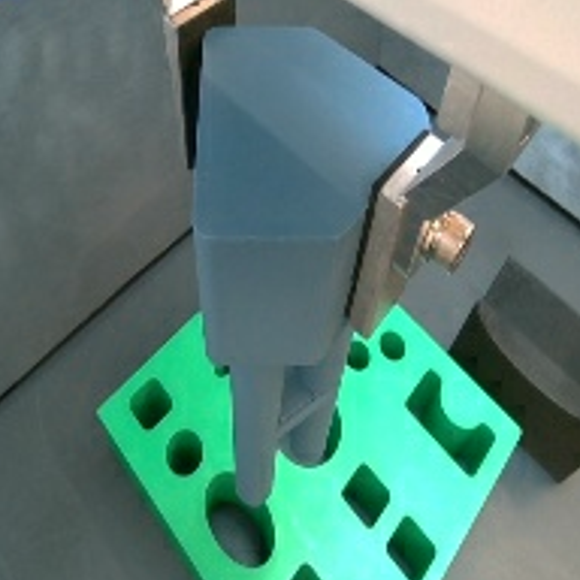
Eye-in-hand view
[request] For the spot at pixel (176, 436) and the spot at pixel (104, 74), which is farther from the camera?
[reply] the spot at pixel (104, 74)
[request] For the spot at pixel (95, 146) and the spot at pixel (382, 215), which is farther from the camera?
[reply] the spot at pixel (95, 146)
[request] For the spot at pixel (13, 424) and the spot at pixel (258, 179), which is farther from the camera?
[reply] the spot at pixel (13, 424)
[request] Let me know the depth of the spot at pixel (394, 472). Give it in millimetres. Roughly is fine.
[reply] ~340 mm
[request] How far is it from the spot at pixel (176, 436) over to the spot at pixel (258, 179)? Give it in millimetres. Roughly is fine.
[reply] ~248 mm
